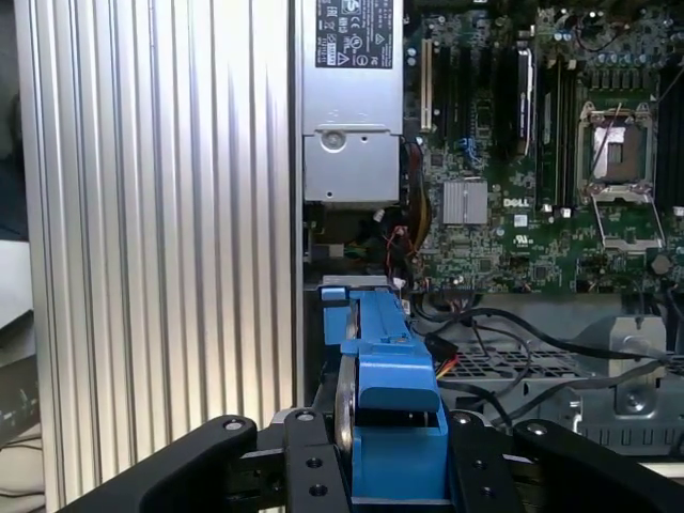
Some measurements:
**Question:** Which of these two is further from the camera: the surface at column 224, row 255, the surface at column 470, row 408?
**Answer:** The surface at column 224, row 255.

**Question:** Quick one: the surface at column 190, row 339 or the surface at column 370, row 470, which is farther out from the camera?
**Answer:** The surface at column 190, row 339.

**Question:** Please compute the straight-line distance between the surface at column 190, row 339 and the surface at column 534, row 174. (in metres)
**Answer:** 0.402 metres.

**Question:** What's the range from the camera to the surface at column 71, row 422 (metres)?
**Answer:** 0.458 metres.

